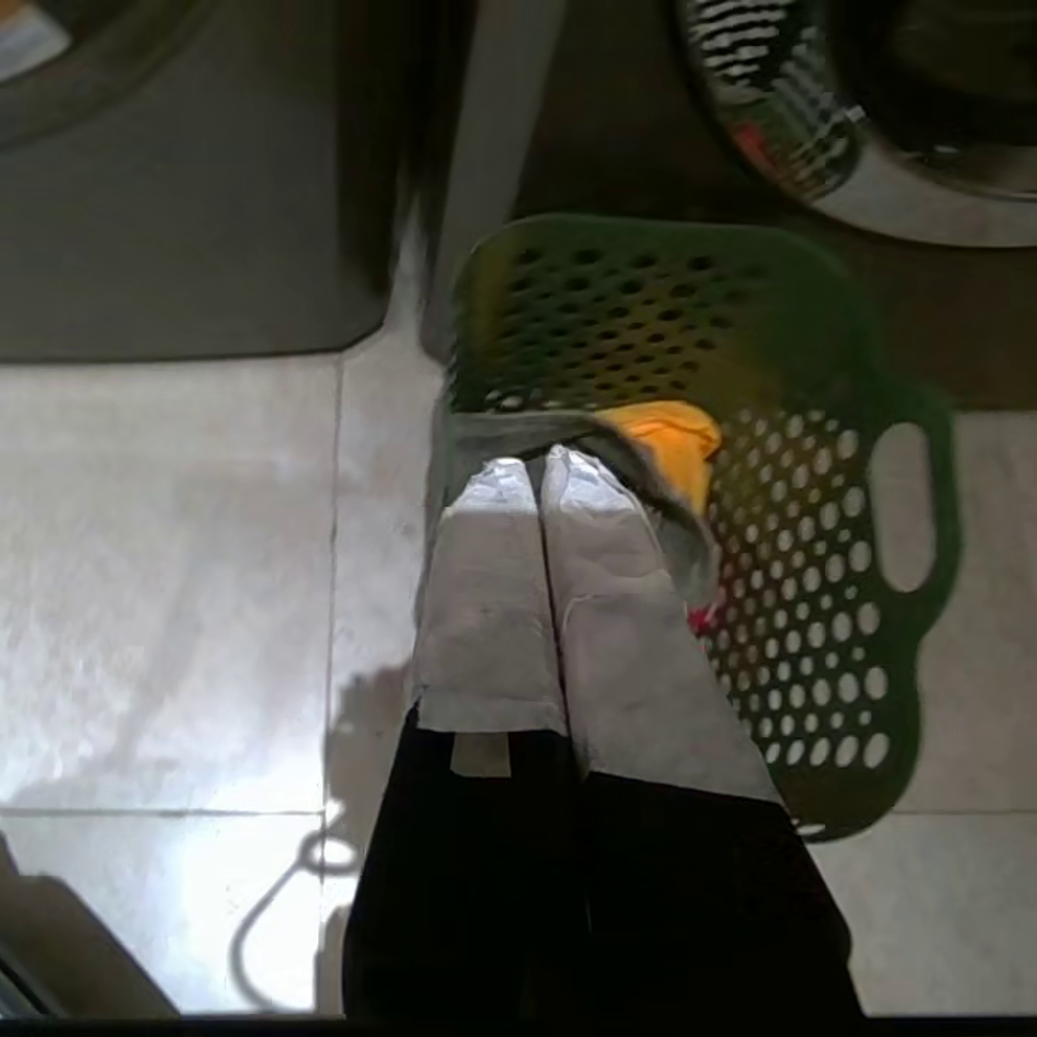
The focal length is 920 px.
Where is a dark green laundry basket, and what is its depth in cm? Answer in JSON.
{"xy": [620, 311], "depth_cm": 67.1}
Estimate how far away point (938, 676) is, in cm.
84.9
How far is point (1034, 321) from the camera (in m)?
0.742
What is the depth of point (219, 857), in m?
0.725
